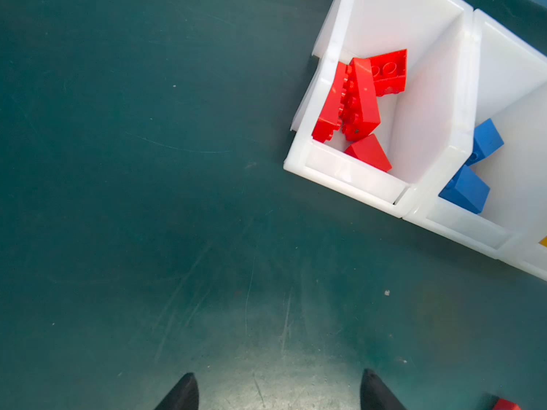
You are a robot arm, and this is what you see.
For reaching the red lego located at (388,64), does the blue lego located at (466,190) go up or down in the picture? up
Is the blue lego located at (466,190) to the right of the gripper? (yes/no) Yes.
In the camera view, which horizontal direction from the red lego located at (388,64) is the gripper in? left
